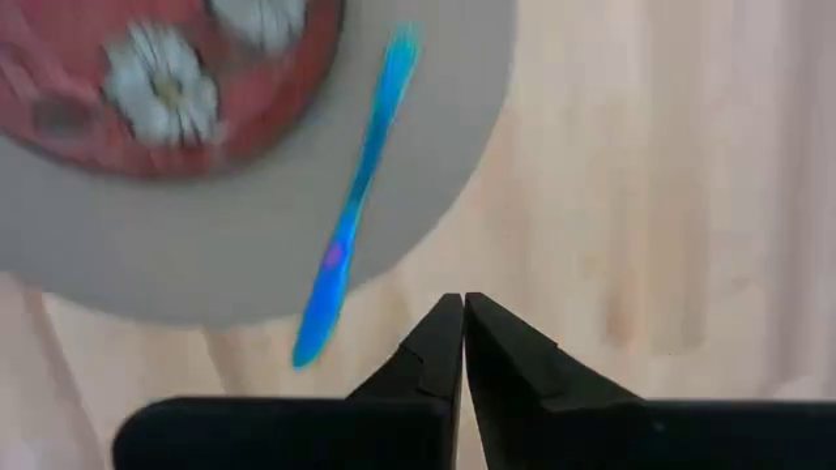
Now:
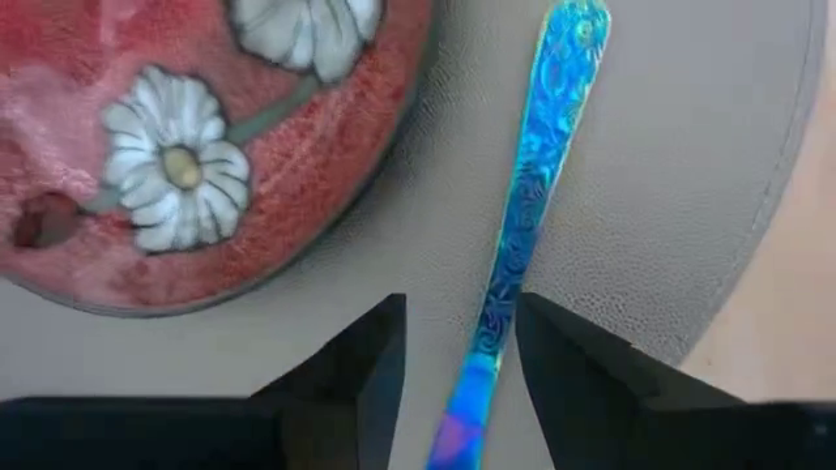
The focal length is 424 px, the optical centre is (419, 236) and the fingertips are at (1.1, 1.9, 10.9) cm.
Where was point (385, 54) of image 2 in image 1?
[308, 43]
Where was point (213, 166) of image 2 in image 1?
[193, 92]
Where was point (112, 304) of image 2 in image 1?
[127, 173]
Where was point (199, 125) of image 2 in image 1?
[182, 64]
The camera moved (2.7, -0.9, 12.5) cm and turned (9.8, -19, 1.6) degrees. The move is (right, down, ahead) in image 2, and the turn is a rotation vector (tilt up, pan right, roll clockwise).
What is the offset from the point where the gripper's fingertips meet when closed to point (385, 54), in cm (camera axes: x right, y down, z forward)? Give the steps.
Same point in image 1: (308, 43)
Lens distortion: small
With the camera's turn undone = (308, 43) rotated by (-9.8, 19, -1.6) degrees = (450, 131)
Parallax in y = 131 - 54 = 77 px
Pixels from centre = 131 - 236 = -105 px
Depth = (focal length * move down - pixels from centre * move ahead) / parallax = (424 * (-0.9) - (-105) * 12.5) / 77 = (-381.6 - (-1312.5)) / 77 = 930.9 / 77 = 12.1 cm
Right of the camera = (x - centre x) * depth / focal length = (385 - 419) * 12.1 / 424 = -1.0 cm
Down from the camera = (y - centre y) * depth / focal length = (54 - 236) * 12.1 / 424 = -5.2 cm
From the fingertips = (right, down, depth) - fingertips = (-1.0, -5.2, 12.1) - (1.1, 1.9, 10.9) = (-2.1, -7.1, 1.2) cm
Between the fingers? no
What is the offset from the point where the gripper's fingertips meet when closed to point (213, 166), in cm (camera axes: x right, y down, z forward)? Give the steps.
Same point in image 1: (193, 92)
Lens distortion: small
With the camera's turn undone = (193, 92) rotated by (-9.8, 19, -1.6) degrees = (354, 184)
Parallax in x = 354 - 213 = 141 px
Pixels from centre = 354 - 419 = -65 px
Depth = (focal length * move right - pixels from centre * move ahead) / parallax = (424 * 2.7 - (-65) * 12.5) / 141 = (1144.8 - (-812.5)) / 141 = 1957.3 / 141 = 13.9 cm
Right of the camera = (x - centre x) * depth / focal length = (213 - 419) * 13.9 / 424 = -6.8 cm
Down from the camera = (y - centre y) * depth / focal length = (166 - 236) * 13.9 / 424 = -2.3 cm
From the fingertips = (right, down, depth) - fingertips = (-6.8, -2.3, 13.9) - (1.1, 1.9, 10.9) = (-7.9, -4.2, 3.0) cm
Between the fingers? no
